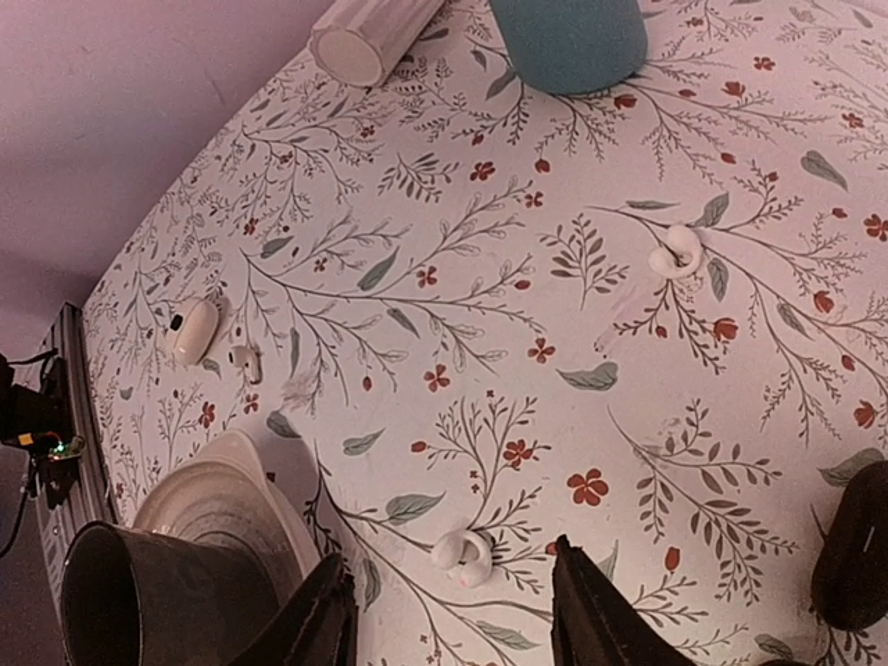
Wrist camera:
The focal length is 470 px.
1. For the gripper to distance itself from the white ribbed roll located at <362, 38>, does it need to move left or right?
right
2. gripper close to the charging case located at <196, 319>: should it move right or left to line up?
left
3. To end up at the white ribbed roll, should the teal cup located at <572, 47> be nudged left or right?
left
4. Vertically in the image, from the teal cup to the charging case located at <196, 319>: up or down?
down
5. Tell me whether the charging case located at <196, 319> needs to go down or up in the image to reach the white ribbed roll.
up
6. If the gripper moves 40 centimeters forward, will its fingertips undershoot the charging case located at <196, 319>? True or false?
false
